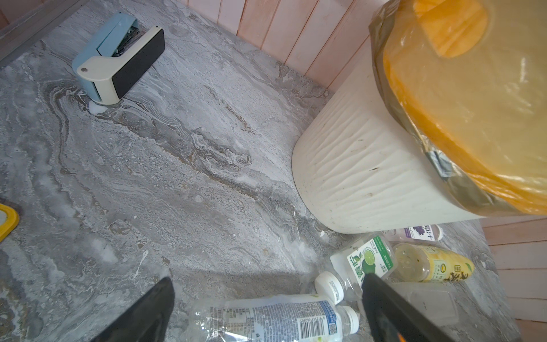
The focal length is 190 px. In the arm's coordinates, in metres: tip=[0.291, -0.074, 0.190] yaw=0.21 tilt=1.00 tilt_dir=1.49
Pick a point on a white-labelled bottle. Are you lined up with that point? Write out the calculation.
White-labelled bottle: pixel (297, 317)
Going straight down, the gripper lands at: (208, 285)
Gap right in the image ~ 0.090 m
Gap up in the image ~ -0.030 m
Image right, in the arm's axes = (cos(yaw), sin(yaw)) = (cos(0.21), sin(0.21)) = (0.978, 0.208)
Image up, in the arm's axes = (-sin(yaw), cos(yaw)) = (-0.208, 0.978)
Move = gap right * image right + gap up * image up = 0.090 * (0.978, 0.208) + (-0.030) * (-0.208, 0.978) = (0.094, -0.011) m
New position = tip + move = (0.291, -0.074) + (0.094, -0.011) = (0.385, -0.085) m
Length of the move = sqrt(0.094**2 + (-0.011)**2) = 0.095 m
Lined up (within 0.02 m)? 0.095 >= 0.02, so no
